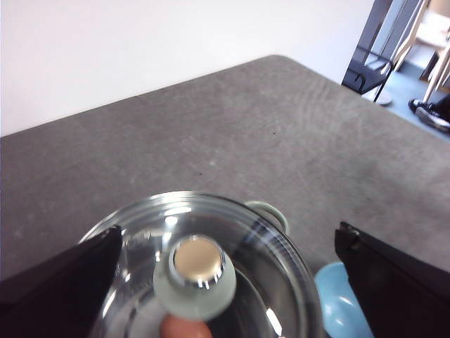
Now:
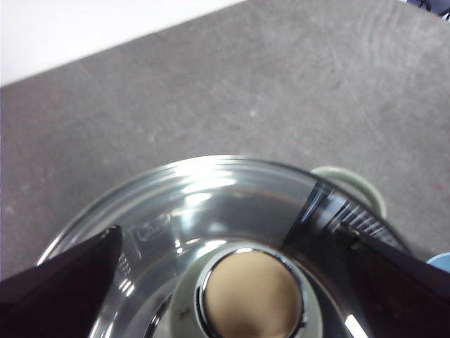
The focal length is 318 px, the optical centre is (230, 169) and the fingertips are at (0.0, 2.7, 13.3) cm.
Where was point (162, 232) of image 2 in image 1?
[143, 242]
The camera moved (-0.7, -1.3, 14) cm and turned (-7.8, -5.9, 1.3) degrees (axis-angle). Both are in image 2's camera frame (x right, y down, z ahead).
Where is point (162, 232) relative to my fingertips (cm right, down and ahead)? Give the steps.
Match in image 1: (143, 242)
Lens distortion: small
Without the rotation = (143, 242) rotated by (7.8, 5.9, -1.3) degrees = (180, 198)
Disparity in y = 198 − 232 = -34 px
Pixels from centre = 198 − 169 = 29 px
Depth = (focal length × move down − pixels from centre × move ahead) / disparity = (318 × (-1.3) − 29 × 14) / (-34) = (-413.4 − 406) / (-34) = -819.4 / (-34) = 24.1 cm
Right of the camera = (x − centre x) × depth / focal length = (162 − 230) × 24.1 / 318 = -5.2 cm
Down from the camera = (y − centre y) × depth / focal length = (232 − 169) × 24.1 / 318 = 4.8 cm
From the fingertips = (right, down, depth) − fingertips = (-5.2, 4.8, 24.1) − (0.0, 2.7, 13.3) = (-5.2, 2.1, 10.8) cm
Between the fingers? no
